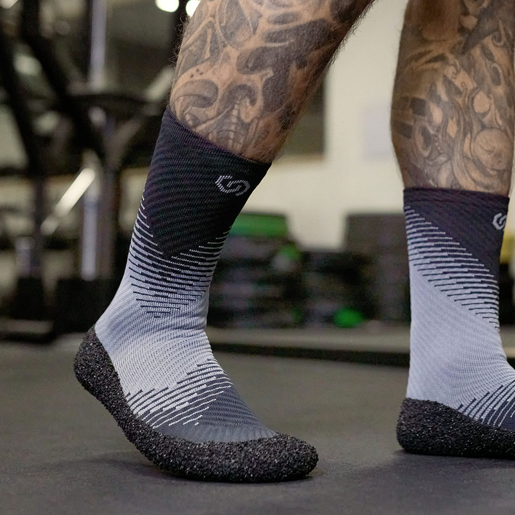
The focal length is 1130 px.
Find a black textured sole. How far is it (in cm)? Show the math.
Location: (183, 451)
Opposite edges: (75, 374), (301, 477)
Size in pixels = sqrt((301 - 75)^2 + (477 - 374)^2) = 248 px
Actual size: about 23.1 cm
Depth = focal length * actual size / size in pixels = 1130 * 23.1 / 248 = 105.3 cm
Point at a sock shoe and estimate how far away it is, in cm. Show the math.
Location: (173, 324)
Opposite edges: (167, 110), (193, 477)
Size in pixels = sqrt((193 - 167)^2 + (477 - 110)^2) = 368 px
Actual size: about 35.8 cm
Depth = focal length * actual size / size in pixels = 1130 * 35.8 / 368 = 109.9 cm
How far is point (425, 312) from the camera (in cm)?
122.2
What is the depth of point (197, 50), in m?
1.06
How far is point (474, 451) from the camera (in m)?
1.19
